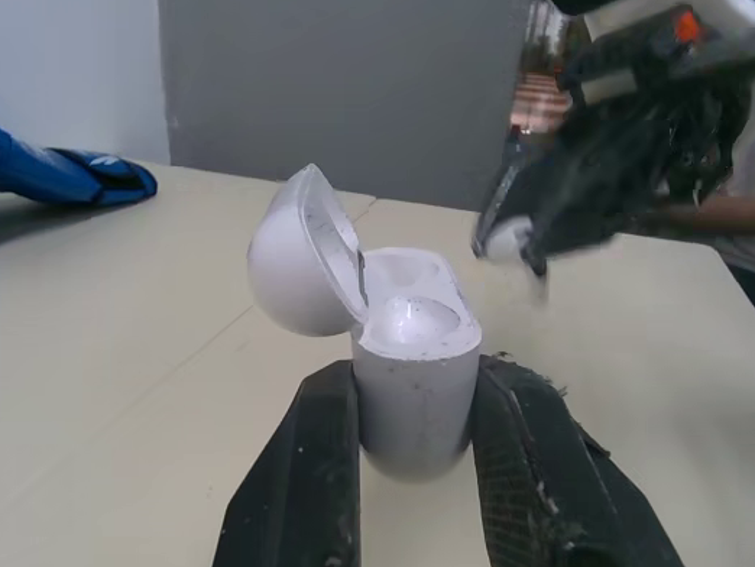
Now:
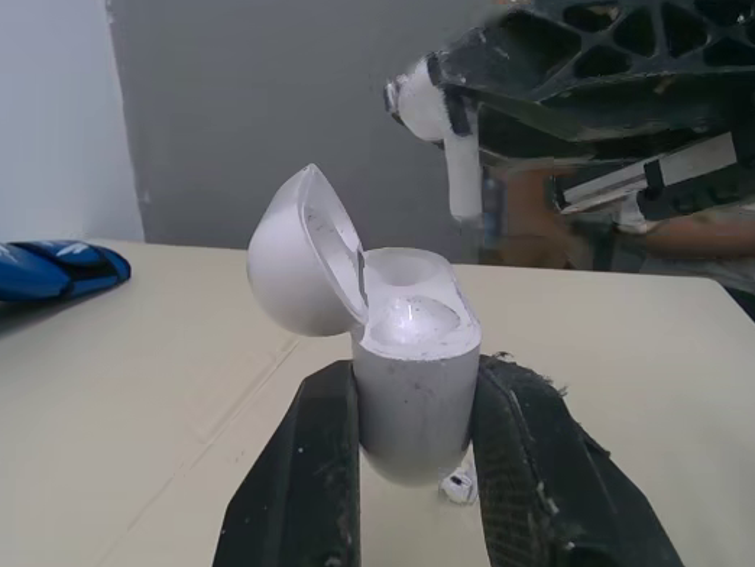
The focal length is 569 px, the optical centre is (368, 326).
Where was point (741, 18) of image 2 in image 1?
moved
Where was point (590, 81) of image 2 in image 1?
moved
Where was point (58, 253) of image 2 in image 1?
[91, 162]
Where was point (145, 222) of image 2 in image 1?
[172, 146]
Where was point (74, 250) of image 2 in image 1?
[106, 162]
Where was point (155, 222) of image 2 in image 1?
[181, 146]
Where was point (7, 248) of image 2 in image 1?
[47, 151]
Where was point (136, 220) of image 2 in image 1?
[164, 142]
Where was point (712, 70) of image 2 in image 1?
moved
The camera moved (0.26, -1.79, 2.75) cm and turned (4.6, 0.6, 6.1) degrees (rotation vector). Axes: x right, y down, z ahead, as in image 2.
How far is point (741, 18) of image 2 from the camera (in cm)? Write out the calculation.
In image 1: it moved, so can't triangulate
Depth by eye ≈ 9.0 cm
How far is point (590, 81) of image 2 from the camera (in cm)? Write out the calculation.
In image 1: it moved, so can't triangulate
Depth by eye ≈ 8.4 cm
